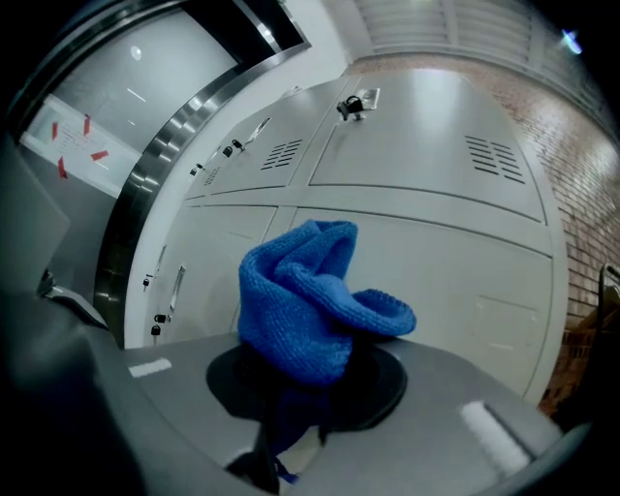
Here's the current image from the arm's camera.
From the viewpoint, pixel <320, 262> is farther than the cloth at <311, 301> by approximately 23 millimetres.
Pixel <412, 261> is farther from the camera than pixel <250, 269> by 28 millimetres.
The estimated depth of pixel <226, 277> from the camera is 178 millimetres.
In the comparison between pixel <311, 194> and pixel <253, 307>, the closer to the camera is pixel <253, 307>.
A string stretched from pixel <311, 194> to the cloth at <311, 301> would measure 127 millimetres.
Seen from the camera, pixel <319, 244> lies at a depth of 86 millimetres.
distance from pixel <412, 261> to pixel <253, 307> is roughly 107 millimetres
